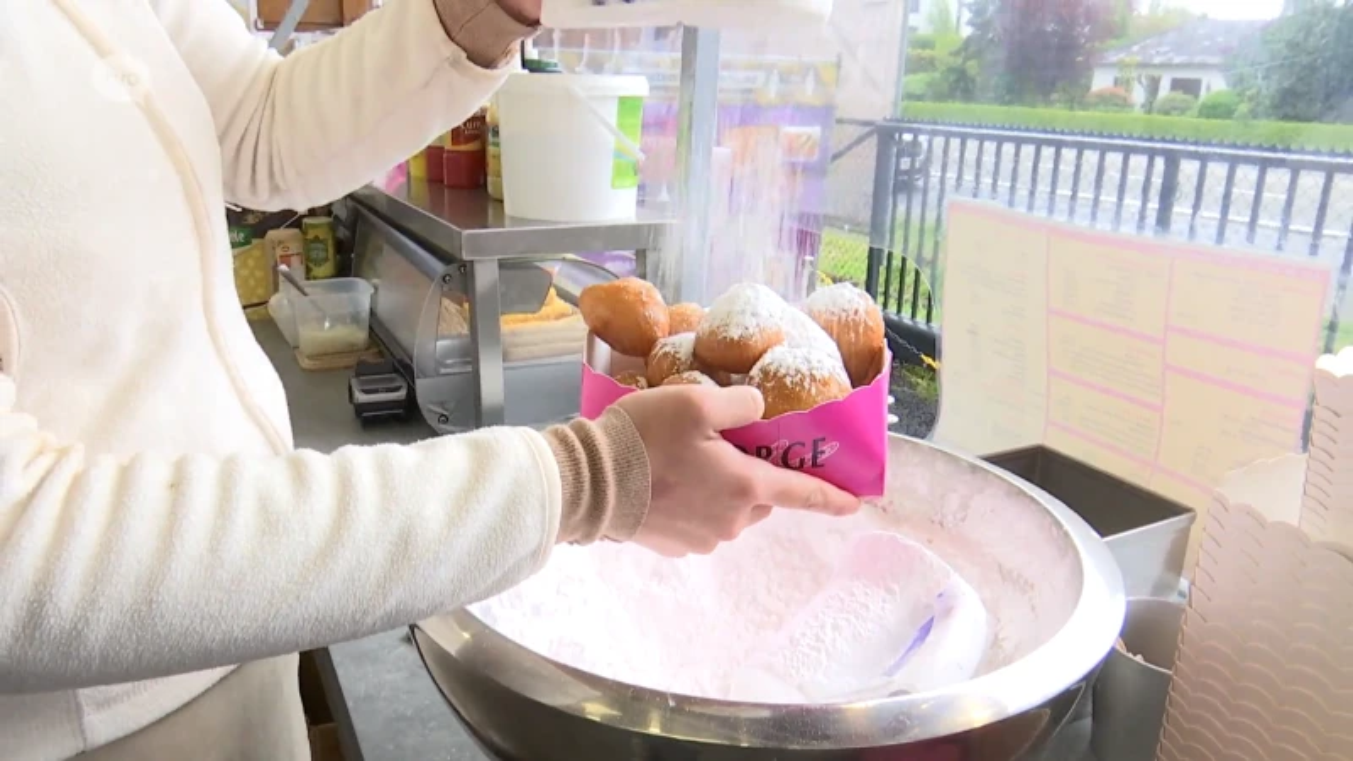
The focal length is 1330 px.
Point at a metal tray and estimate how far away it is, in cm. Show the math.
Position in the image: (1113, 516)
Edges: (1010, 450), (1183, 567)
Span in pixels = sqrt((1183 - 1010)^2 + (567 - 450)^2) = 209 px
Physical span: about 17.9 cm
Depth = focal length * physical span / span in pixels = 1330 * 17.9 / 209 = 113.9 cm
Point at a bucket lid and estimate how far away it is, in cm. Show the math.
Position in the image: (580, 83)
Edges: (504, 83), (646, 85)
Span in pixels = sqrt((646 - 504)^2 + (85 - 83)^2) = 142 px
Physical span: about 16.4 cm
Depth = focal length * physical span / span in pixels = 1330 * 16.4 / 142 = 153.6 cm
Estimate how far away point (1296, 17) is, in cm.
105.3
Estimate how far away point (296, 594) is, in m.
0.73
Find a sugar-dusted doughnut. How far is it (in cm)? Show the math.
Position in the image: (797, 379)
Edges: (748, 383), (849, 379)
Span in pixels = sqrt((849 - 748)^2 + (383 - 379)^2) = 101 px
Physical span: about 6.8 cm
Depth = focal length * physical span / span in pixels = 1330 * 6.8 / 101 = 89.5 cm
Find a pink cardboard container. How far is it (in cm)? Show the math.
Position in the image: (787, 435)
Edges: (584, 377), (885, 452)
Span in pixels = sqrt((885 - 584)^2 + (452 - 377)^2) = 310 px
Physical span: about 20.9 cm
Depth = focal length * physical span / span in pixels = 1330 * 20.9 / 310 = 89.7 cm
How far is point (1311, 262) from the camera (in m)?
1.04
